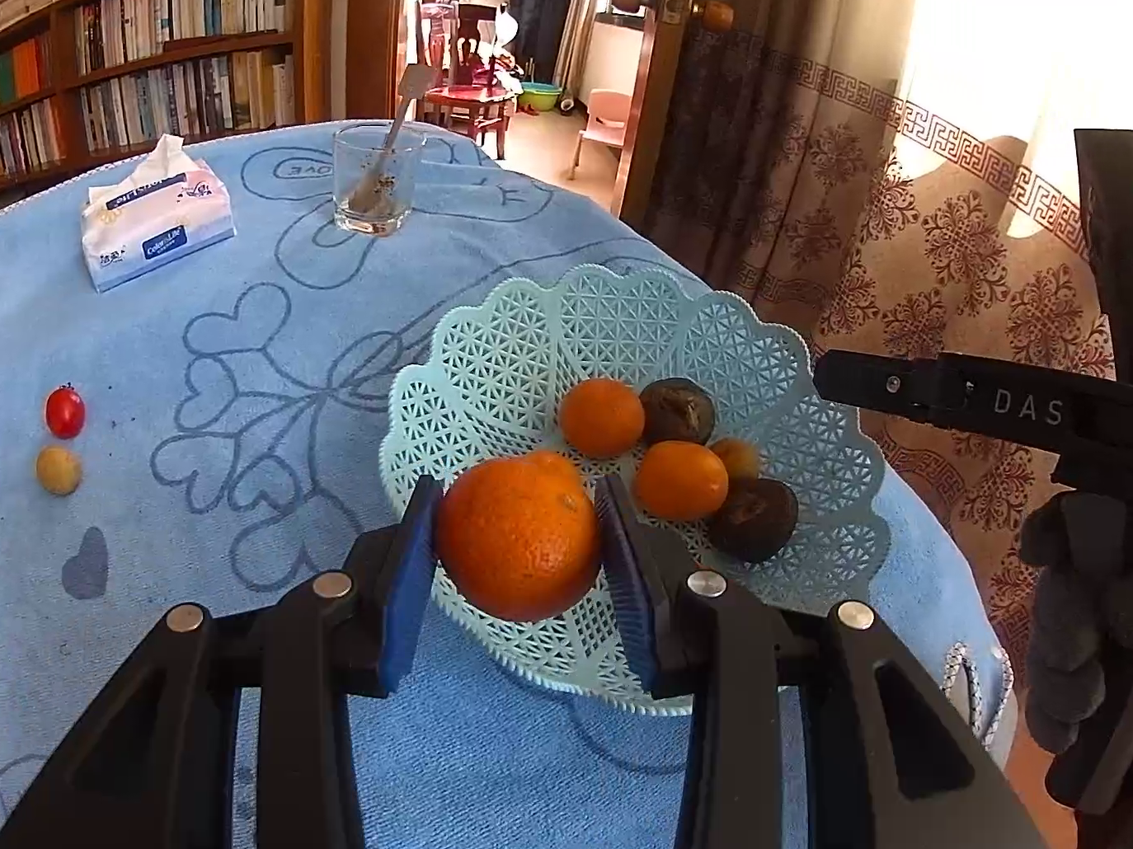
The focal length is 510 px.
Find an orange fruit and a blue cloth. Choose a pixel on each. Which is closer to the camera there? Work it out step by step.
Orange fruit: at (516, 523), depth ≈ 10.0 cm
Blue cloth: at (566, 780), depth ≈ 13.0 cm
Comparison: 10.0 < 13.0
Closer to the camera: orange fruit
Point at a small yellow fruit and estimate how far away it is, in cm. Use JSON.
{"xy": [740, 456], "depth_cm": 21.7}
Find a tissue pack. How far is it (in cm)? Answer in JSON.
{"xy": [168, 210], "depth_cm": 30.1}
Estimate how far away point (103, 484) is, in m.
0.18
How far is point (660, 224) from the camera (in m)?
1.09
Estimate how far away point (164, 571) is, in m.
0.16
